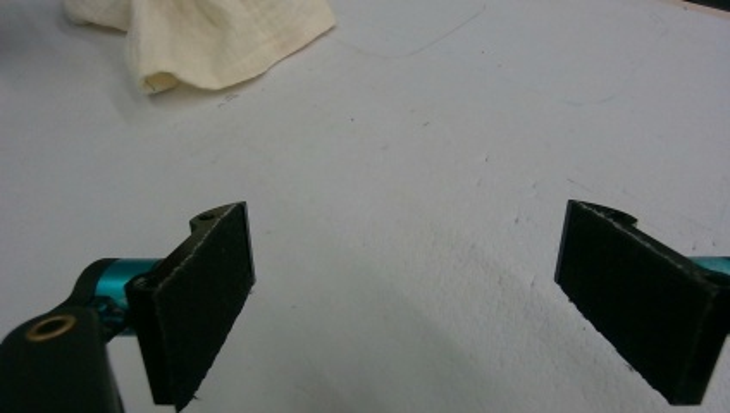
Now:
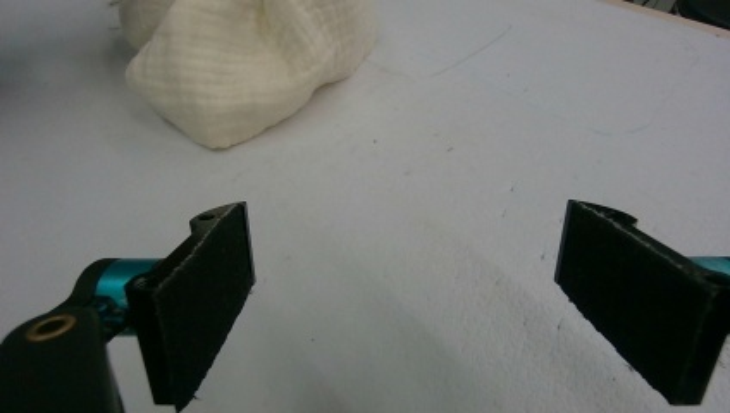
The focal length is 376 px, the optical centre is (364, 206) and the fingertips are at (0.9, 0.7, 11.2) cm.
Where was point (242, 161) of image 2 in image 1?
[221, 142]
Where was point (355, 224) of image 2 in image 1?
[336, 199]
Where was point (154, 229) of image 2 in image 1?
[137, 215]
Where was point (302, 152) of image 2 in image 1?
[280, 131]
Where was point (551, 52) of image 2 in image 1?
[525, 29]
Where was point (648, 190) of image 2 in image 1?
[619, 155]
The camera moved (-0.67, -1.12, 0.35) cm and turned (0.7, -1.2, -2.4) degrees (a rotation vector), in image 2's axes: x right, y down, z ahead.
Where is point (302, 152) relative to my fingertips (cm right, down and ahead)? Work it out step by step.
In image 1: (280, 131)
Lens distortion: small
Without the rotation = (280, 131) rotated by (-0.7, 1.2, 2.4) degrees = (292, 133)
Parallax in y = 133 - 152 = -19 px
Pixels from centre = 133 - 206 = -73 px
Depth = (focal length * move down - pixels from centre * move ahead) / parallax = (376 * (-1.12) - (-73) * 0.35) / (-19) = (-421.12 - (-25.55)) / (-19) = -395.57 / (-19) = 20.8 cm
Right of the camera = (x - centre x) * depth / focal length = (302 - 364) * 20.8 / 376 = -3.4 cm
Down from the camera = (y - centre y) * depth / focal length = (152 - 206) * 20.8 / 376 = -3.0 cm
Offset = (right, down, depth) - fingertips = (-3.4, -3.0, 20.8) - (0.9, 0.7, 11.2) = (-4.3, -3.7, 9.6) cm
Would the fingertips close on that exact spot? no
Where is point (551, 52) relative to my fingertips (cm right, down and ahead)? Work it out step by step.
In image 1: (525, 29)
Lens distortion: small
Without the rotation = (525, 29) rotated by (-0.7, 1.2, 2.4) degrees = (541, 40)
Parallax in y = 40 - 52 = -12 px
Pixels from centre = 40 - 206 = -166 px
Depth = (focal length * move down - pixels from centre * move ahead) / parallax = (376 * (-1.12) - (-166) * 0.35) / (-12) = (-421.12 - (-58.1)) / (-12) = -363.02 / (-12) = 30.3 cm
Right of the camera ≈ 15.3 cm
Down from the camera ≈ -12.5 cm
Offset = (right, down, depth) - fingertips = (15.3, -12.5, 30.3) - (0.9, 0.7, 11.2) = (14.4, -13.2, 19.1) cm
Would the fingertips close on that exact spot? no
